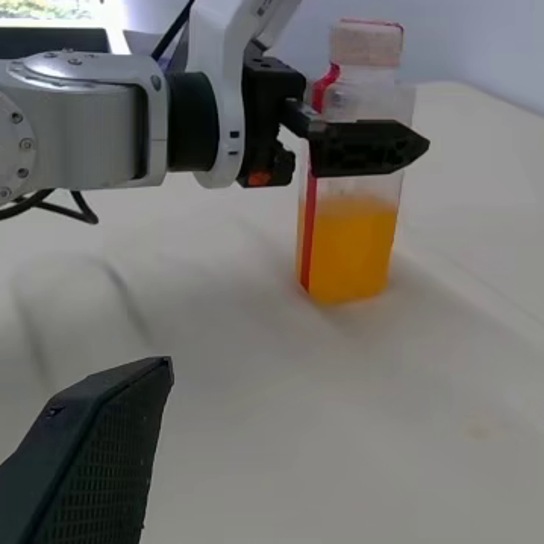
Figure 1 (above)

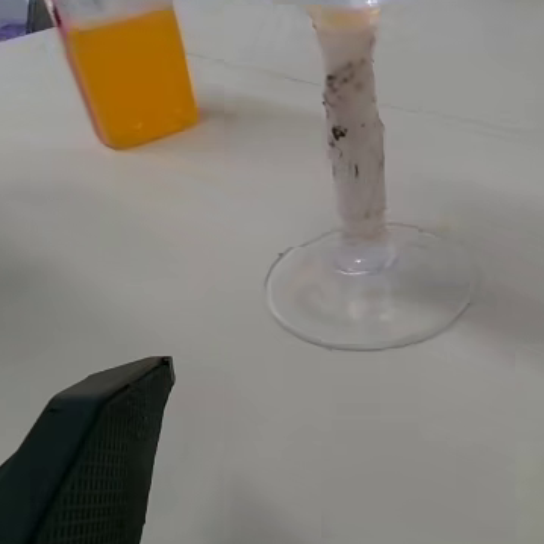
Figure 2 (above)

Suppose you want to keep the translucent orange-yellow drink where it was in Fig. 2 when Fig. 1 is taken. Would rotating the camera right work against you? no
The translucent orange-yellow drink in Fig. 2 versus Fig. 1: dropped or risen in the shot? risen
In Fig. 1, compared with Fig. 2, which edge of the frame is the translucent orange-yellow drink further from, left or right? left
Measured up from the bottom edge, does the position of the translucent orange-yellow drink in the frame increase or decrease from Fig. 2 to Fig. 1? decrease
